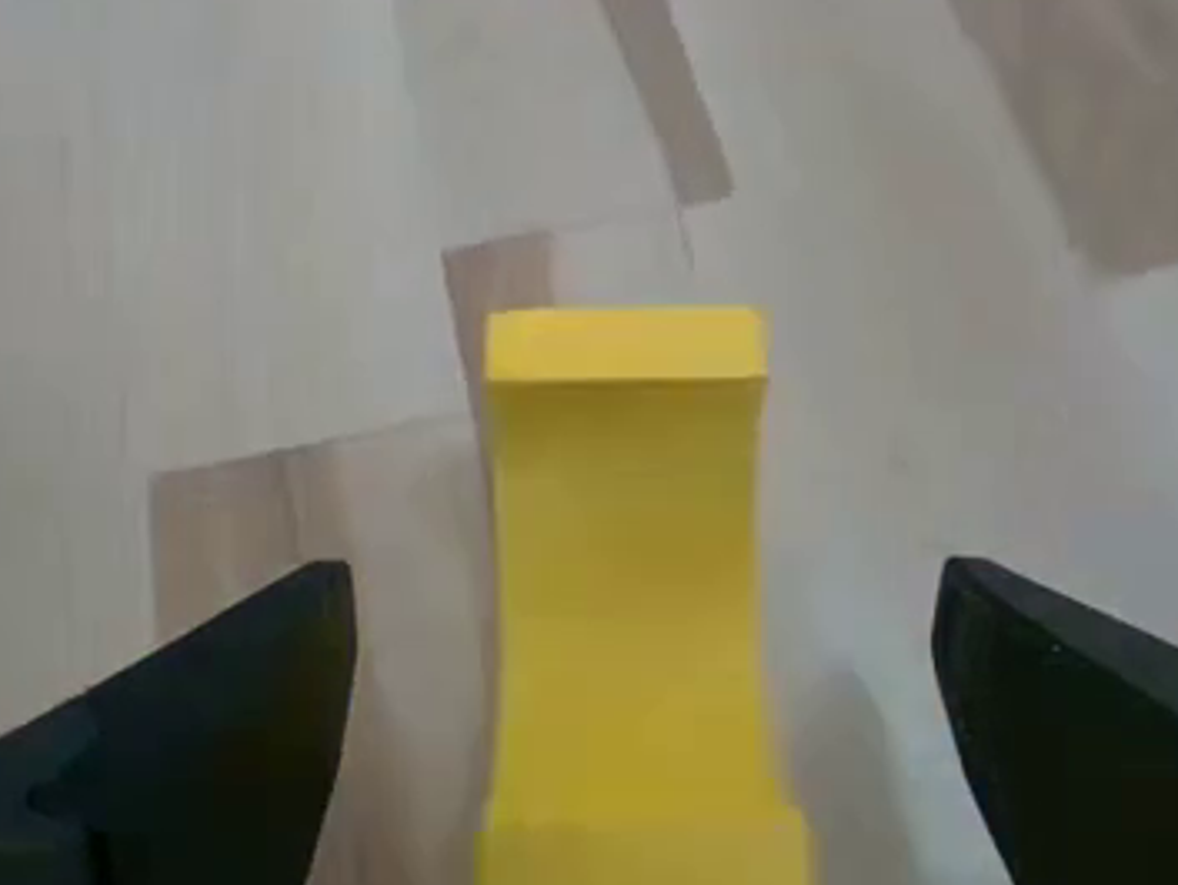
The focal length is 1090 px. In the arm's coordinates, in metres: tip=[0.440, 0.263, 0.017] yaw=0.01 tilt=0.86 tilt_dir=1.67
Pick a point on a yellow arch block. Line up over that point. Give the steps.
Yellow arch block: pixel (662, 853)
Spot straight below the gripper: (653, 639)
Offset right in the image ≈ 0.000 m
Offset up in the image ≈ -0.023 m
Image right, in the arm's axes = (cos(yaw), sin(yaw)) = (cos(0.01), sin(0.01)) = (1.000, 0.010)
Image up, in the arm's axes = (-sin(yaw), cos(yaw)) = (-0.010, 1.000)
Move = offset right · image right + offset up · image up = 0.000 · (1.000, 0.010) + (-0.023) · (-0.010, 1.000) = (0.000, -0.023) m
Goal = tip + move = (0.440, 0.263) + (0.000, -0.023) = (0.440, 0.240) m
Length of the move = √(0.000² + (-0.023)²) = 0.023 m
Already lined up (within 0.02 m)? 0.023 ≥ 0.02, so no
